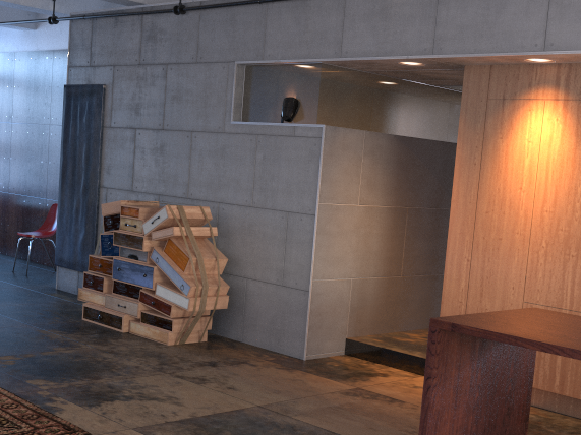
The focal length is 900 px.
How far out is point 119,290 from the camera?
911cm

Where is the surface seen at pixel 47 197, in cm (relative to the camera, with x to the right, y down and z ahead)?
(-358, -28, 1347)

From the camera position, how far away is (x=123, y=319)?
29.0ft

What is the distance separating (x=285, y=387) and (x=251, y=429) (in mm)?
1218

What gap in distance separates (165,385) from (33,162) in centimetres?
776

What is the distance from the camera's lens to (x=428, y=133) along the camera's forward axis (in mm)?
9482

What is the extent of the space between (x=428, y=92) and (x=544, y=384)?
3612 millimetres

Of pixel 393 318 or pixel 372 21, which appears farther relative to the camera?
pixel 393 318

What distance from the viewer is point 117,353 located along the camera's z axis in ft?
26.0

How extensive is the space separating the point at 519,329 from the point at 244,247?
169 inches

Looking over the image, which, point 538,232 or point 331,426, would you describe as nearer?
point 331,426

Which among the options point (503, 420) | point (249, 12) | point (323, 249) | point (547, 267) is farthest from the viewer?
point (249, 12)

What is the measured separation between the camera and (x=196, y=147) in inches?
369

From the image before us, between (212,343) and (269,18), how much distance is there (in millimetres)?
3130

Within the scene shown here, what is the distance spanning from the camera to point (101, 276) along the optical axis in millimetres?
9381

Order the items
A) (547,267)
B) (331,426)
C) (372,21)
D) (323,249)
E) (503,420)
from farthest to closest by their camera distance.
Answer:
(323,249), (372,21), (547,267), (331,426), (503,420)

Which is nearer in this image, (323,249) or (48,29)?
(323,249)

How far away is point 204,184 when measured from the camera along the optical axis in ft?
30.4

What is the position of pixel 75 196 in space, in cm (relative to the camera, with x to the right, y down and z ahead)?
(-257, -24, 1093)

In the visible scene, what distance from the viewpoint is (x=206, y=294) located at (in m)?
8.35

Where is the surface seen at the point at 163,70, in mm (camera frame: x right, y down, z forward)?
(-1356, -1563, 9792)

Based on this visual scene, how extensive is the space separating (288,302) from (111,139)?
337cm

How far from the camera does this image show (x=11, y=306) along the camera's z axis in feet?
32.3
